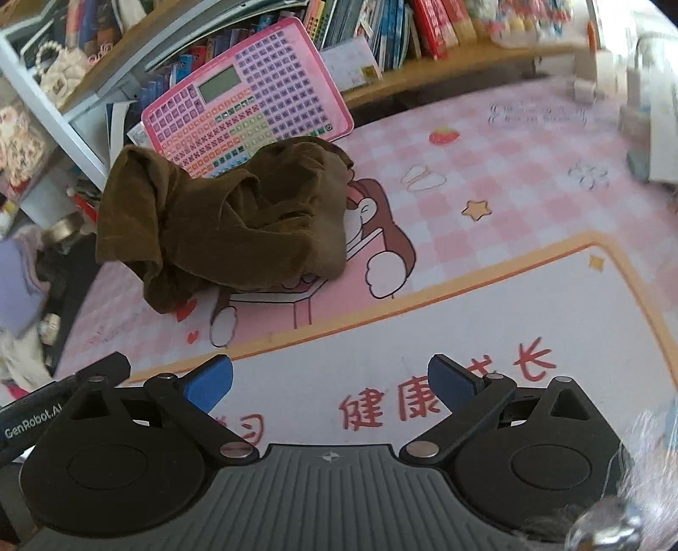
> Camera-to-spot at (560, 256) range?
The depth is 17.9cm.
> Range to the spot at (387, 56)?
Somewhere near 41.4cm.
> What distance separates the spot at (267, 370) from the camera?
It's about 23.6cm away.
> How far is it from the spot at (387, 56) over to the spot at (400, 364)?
Close to 47.7cm.
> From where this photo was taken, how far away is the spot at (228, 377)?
I'd estimate 11.9cm.
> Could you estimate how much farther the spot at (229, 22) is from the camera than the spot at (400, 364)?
13.3cm farther.
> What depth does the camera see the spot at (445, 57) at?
It's about 39.3cm away.
